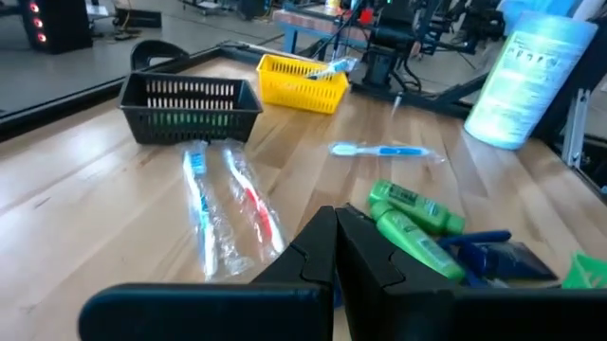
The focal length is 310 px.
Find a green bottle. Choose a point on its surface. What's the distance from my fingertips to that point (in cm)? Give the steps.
Where the fingertips would meet: at (334, 227), depth: about 11.0 cm
Green bottle: at (396, 227), depth: about 27.8 cm
Ahead = object depth - fingertip depth = 27.8 - 11.0 = 16.8 cm
Right of the fingertips: about 7.3 cm
Down from the fingertips: about 3.0 cm
Total distance = sqrt(ahead^2 + right^2 + down^2) = sqrt(16.8^2 + 7.3^2 + 3.0^2) = 18.6 cm
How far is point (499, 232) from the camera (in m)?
0.33
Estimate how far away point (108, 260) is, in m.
0.22
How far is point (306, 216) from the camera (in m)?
0.31
